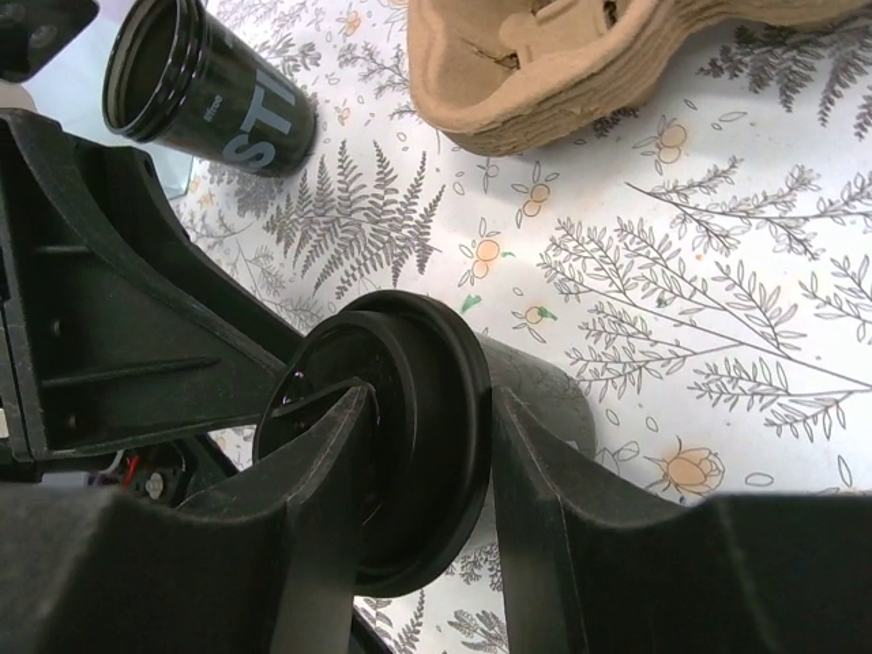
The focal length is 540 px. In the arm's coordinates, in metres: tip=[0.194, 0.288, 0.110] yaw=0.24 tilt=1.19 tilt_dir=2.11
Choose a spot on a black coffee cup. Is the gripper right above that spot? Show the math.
Black coffee cup: at (188, 89)
Going straight down, the gripper lands at: (431, 401)
Error right in the image ≈ -0.163 m
Error up in the image ≈ 0.174 m
Image right, in the arm's axes = (cos(yaw), sin(yaw)) = (cos(0.24), sin(0.24)) = (0.971, 0.238)
Image up, in the arm's axes = (-sin(yaw), cos(yaw)) = (-0.238, 0.971)
Move = error right × image right + error up × image up = -0.163 × (0.971, 0.238) + 0.174 × (-0.238, 0.971) = (-0.200, 0.130) m
New position = tip + move = (0.194, 0.288) + (-0.200, 0.130) = (-0.006, 0.418) m
Length of the move = √((-0.200)² + 0.130²) = 0.239 m
Lined up (within 0.02 m)? 0.239 ≥ 0.02, so no
